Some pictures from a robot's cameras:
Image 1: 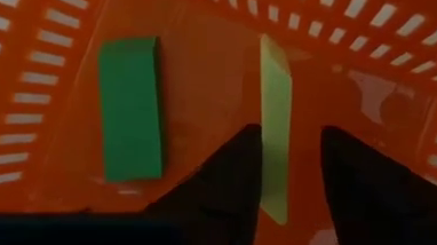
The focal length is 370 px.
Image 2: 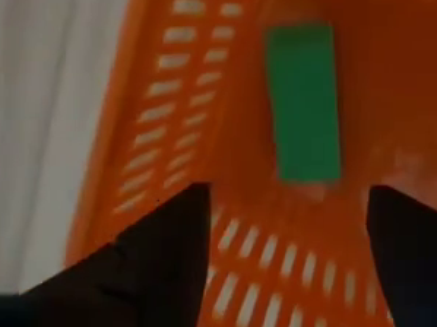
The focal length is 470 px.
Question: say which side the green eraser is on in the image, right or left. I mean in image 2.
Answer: right

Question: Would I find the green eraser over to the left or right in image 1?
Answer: left

